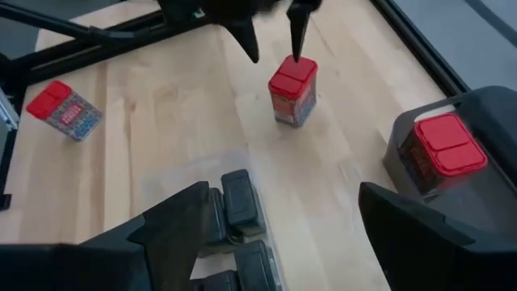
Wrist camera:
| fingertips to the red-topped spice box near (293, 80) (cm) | 25.2 |
